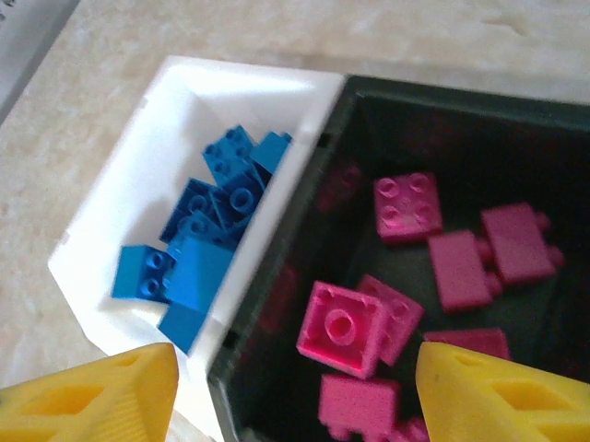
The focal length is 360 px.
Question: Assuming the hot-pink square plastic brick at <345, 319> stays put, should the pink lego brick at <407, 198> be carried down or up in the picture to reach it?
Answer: down

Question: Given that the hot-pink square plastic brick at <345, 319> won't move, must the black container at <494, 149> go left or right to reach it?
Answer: left

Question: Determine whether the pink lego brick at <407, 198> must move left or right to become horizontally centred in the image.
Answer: left

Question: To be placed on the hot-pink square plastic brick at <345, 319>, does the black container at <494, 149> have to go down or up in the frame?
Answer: down

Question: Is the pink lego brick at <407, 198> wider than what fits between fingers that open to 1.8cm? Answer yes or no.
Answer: yes

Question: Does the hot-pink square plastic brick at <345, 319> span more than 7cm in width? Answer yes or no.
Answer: no

